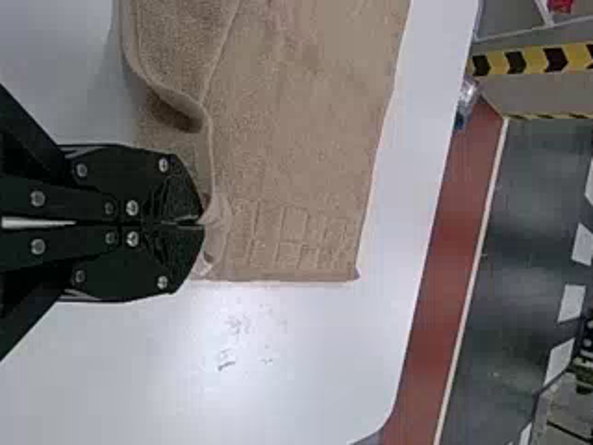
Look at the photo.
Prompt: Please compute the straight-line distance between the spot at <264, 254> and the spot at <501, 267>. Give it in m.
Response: 3.477 m.

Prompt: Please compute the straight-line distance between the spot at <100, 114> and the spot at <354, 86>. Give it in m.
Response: 0.237 m.

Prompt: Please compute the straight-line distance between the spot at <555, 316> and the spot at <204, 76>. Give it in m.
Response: 6.403 m.

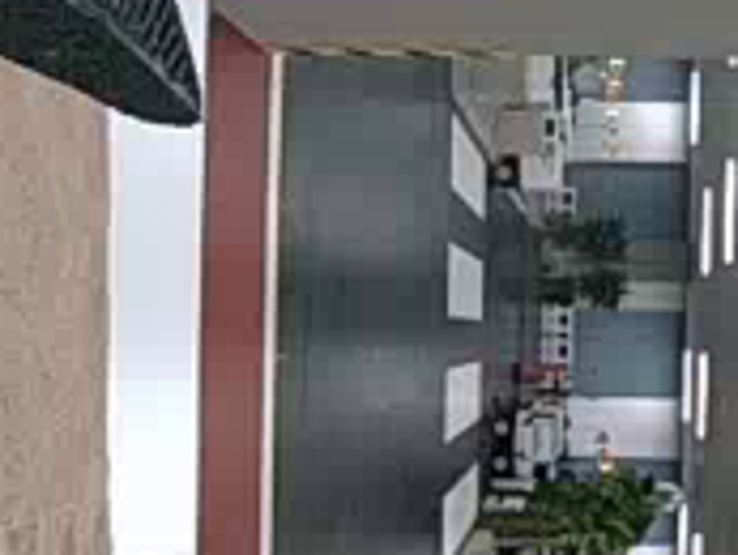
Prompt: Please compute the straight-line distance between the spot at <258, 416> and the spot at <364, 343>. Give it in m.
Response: 1.470 m.

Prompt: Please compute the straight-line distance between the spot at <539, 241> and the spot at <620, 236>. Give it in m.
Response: 0.963 m.

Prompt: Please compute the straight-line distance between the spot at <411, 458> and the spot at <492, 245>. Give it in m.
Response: 4.428 m.

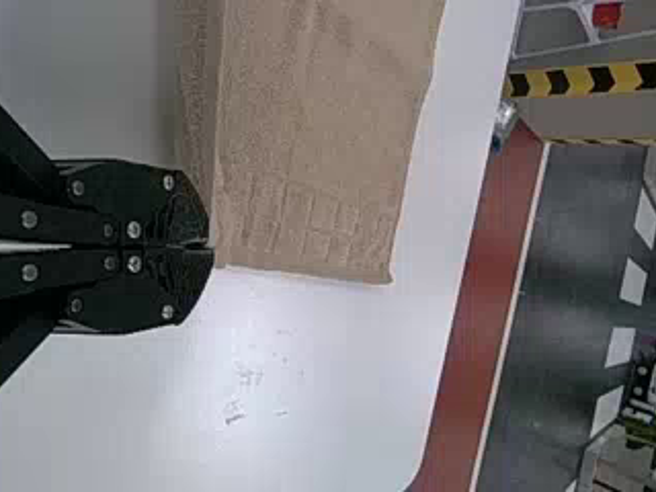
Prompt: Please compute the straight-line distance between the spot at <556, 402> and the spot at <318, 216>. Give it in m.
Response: 4.644 m.

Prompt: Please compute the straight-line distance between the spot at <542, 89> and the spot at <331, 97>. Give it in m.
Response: 2.131 m.

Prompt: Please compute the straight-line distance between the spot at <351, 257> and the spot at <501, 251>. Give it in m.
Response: 2.434 m.

